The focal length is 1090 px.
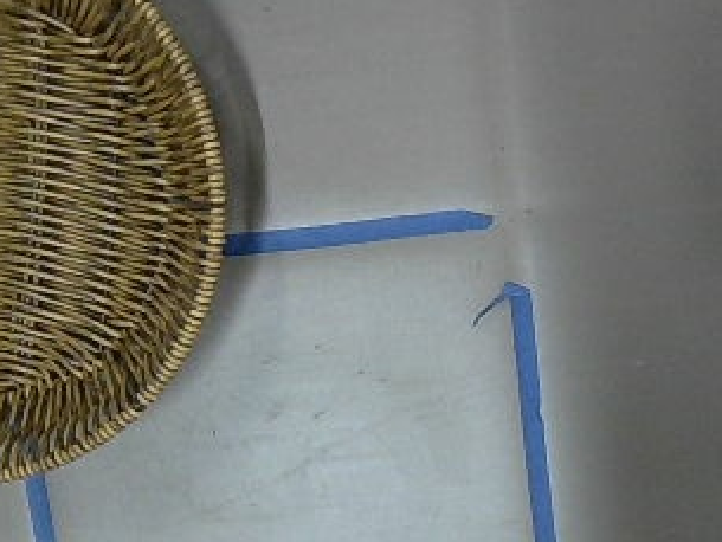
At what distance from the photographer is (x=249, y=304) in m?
0.51

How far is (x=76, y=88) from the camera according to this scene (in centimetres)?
50.9

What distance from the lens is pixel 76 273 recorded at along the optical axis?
1.691ft

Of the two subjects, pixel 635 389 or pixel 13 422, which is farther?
pixel 13 422

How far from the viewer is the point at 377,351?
502 millimetres

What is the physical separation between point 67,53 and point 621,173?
24.8 cm

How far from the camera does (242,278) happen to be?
50.9cm

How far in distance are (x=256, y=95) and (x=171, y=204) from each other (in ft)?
0.20

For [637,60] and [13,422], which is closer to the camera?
[637,60]

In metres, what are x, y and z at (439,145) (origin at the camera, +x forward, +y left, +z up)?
(0.492, -0.035, 0.056)

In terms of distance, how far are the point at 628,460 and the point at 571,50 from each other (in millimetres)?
186

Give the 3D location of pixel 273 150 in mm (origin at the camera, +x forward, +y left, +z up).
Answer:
(503, 38, 53)

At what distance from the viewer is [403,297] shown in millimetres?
498

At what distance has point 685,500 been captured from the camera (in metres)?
0.48

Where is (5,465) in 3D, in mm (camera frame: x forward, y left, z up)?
(505, 155, -86)

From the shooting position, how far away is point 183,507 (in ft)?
1.71

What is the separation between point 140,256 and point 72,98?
7.5cm

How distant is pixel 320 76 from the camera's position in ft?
1.63

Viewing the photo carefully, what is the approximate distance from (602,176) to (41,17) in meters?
0.25

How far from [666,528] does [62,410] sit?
0.28 metres
